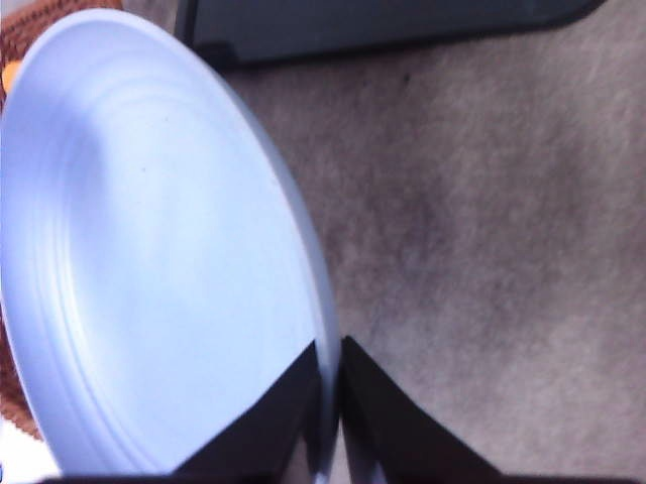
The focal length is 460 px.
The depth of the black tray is 288 millimetres.
